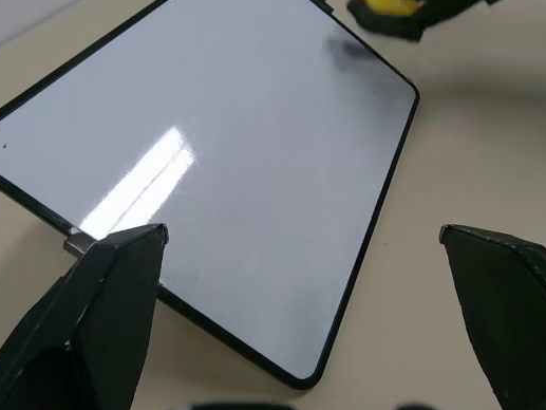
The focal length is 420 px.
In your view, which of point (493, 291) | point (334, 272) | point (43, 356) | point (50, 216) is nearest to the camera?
point (43, 356)

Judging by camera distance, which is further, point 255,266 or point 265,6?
point 265,6

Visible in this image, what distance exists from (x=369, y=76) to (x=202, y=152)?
0.169 meters

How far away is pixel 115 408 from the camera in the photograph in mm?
69

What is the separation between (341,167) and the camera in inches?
10.63

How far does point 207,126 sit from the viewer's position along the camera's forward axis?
0.230 metres

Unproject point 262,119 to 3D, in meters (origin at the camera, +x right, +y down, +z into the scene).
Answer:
(-0.006, -0.051, 0.253)

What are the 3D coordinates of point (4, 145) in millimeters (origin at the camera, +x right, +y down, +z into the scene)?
(-113, -25, 172)

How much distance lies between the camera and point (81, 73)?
20.3 centimetres

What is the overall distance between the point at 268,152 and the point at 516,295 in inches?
7.21

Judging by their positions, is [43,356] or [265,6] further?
[265,6]

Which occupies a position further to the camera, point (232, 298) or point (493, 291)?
point (232, 298)

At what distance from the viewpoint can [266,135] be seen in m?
0.249

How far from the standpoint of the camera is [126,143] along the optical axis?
0.658 ft

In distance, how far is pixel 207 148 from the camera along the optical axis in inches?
8.80

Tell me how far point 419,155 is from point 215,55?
0.158 metres

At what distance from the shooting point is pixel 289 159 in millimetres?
251

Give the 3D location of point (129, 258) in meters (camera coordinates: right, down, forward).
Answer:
(-0.027, 0.010, 0.078)

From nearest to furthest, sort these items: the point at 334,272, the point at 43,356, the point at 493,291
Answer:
the point at 43,356
the point at 493,291
the point at 334,272

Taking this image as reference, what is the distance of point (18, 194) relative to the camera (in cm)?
16.8

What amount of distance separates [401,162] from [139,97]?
0.182m

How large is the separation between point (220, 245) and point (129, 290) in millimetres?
128
